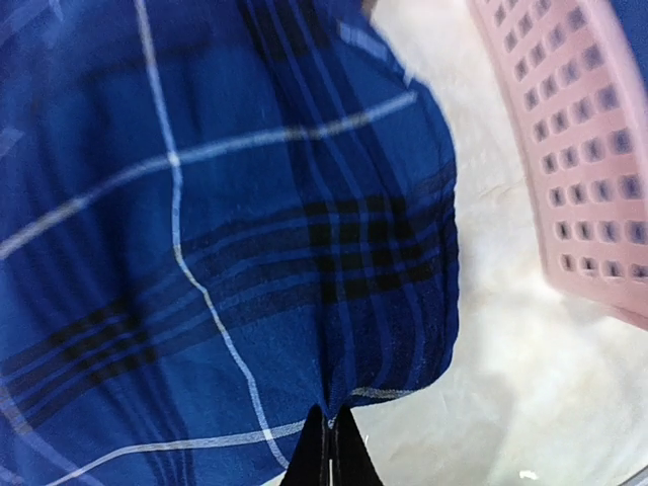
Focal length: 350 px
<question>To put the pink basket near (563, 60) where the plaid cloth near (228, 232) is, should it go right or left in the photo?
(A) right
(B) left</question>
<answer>B</answer>
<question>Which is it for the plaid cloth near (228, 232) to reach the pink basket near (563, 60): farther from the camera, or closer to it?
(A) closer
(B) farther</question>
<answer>A</answer>
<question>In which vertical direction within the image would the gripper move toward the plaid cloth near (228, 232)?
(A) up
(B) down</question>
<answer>A</answer>
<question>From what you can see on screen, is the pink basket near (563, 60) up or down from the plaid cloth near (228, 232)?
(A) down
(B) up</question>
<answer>B</answer>
